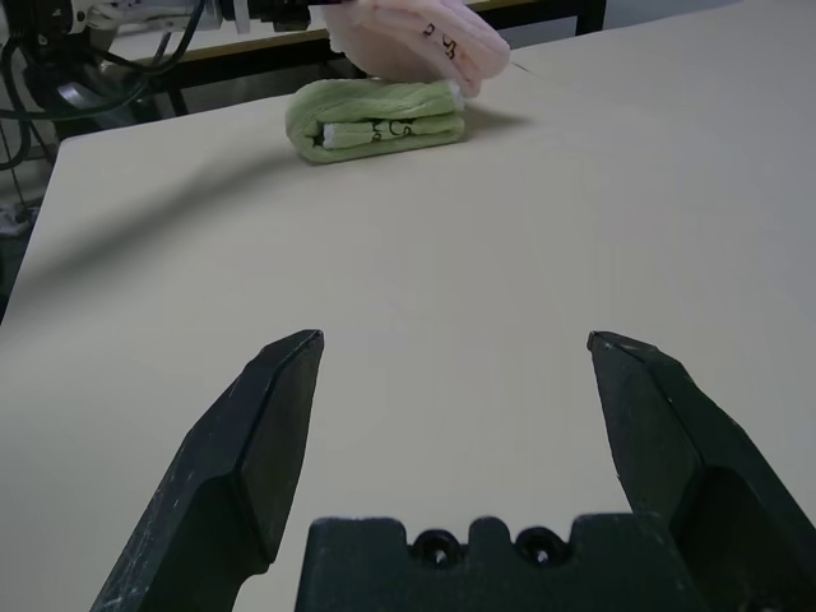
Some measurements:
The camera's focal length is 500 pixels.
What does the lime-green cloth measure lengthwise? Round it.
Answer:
That's around 0.18 metres.
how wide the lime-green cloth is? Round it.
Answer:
My estimate is 0.07 metres.
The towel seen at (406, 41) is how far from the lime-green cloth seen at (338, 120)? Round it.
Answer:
0.10 metres or so.
